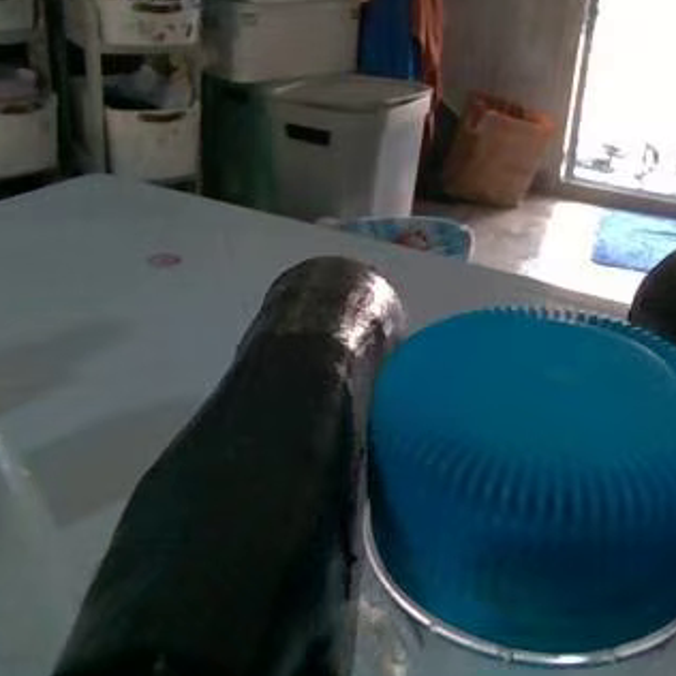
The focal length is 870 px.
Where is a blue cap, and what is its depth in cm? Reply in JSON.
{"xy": [550, 452], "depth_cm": 6.4}
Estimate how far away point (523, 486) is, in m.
0.062
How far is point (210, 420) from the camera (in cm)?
6.7
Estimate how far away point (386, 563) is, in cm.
7.0
